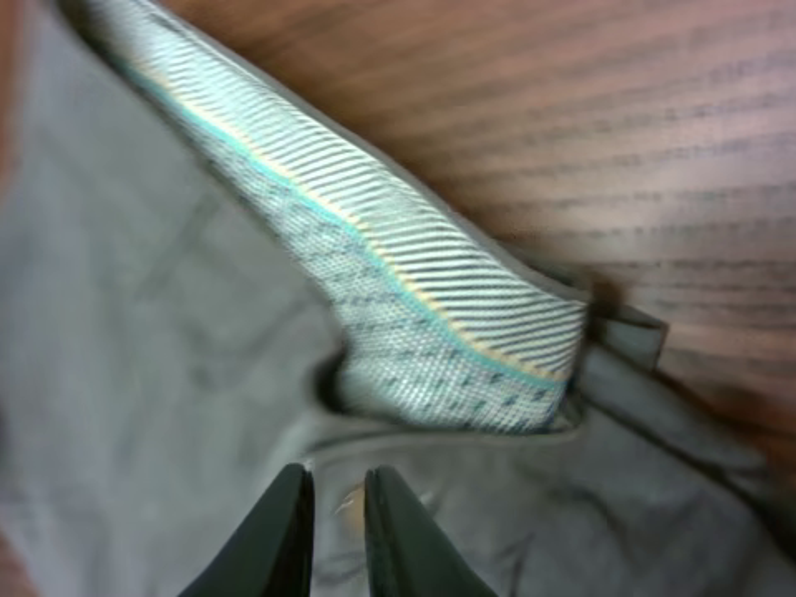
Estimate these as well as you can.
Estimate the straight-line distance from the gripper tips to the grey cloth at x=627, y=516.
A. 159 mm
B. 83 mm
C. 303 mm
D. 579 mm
B
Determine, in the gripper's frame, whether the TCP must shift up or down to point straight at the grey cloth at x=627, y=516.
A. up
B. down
B
